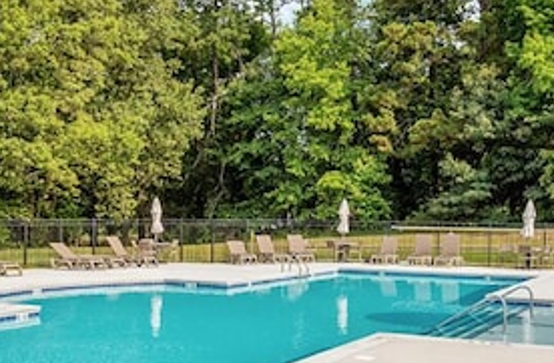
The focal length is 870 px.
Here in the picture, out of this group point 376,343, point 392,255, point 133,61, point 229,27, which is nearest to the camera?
point 376,343

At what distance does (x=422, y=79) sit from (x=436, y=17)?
3.02 m

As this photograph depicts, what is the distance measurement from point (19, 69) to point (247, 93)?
1253 centimetres

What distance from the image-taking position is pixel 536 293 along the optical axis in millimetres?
15467

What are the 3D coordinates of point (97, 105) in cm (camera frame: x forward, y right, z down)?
(2962, -619, -262)

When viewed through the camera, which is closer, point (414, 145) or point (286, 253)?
point (286, 253)

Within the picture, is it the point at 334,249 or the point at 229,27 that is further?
the point at 229,27

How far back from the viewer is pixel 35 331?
11.9 m

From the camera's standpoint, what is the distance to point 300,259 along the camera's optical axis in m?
21.8

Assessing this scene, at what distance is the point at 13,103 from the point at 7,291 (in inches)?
421

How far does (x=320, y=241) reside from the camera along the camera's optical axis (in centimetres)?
2612

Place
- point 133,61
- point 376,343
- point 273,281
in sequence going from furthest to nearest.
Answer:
point 133,61, point 273,281, point 376,343

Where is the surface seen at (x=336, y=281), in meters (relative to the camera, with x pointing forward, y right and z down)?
(19.72, 1.32, 2.26)

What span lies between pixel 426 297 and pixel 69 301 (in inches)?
268

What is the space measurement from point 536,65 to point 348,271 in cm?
1356

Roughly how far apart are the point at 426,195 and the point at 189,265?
15.9 metres

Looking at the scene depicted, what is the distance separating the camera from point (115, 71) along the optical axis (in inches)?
1243

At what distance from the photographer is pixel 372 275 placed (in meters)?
21.0

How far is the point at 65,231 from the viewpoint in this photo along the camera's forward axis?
78.4ft

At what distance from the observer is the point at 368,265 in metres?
21.8

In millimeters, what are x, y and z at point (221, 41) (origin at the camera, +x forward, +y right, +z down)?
(37249, -2383, -6014)

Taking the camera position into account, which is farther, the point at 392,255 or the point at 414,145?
the point at 414,145

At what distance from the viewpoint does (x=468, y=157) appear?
112ft
